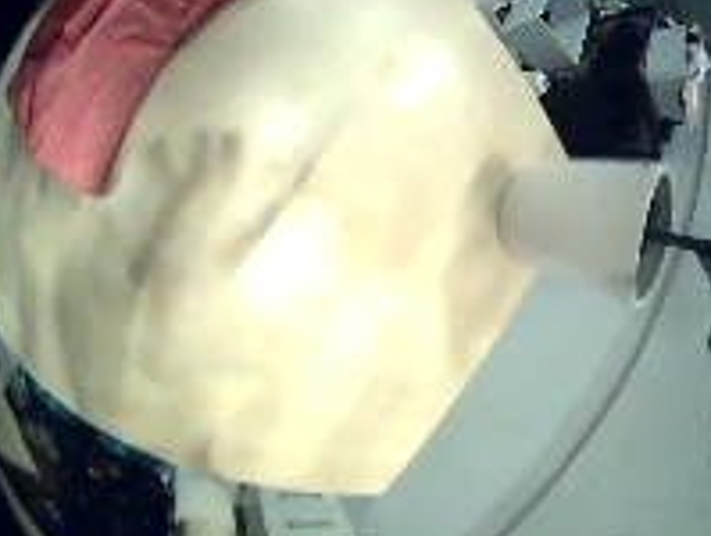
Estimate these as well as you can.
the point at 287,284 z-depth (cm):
30
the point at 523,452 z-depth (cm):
59
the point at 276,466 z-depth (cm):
36
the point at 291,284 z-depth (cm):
30
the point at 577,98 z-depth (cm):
68
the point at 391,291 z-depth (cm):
34
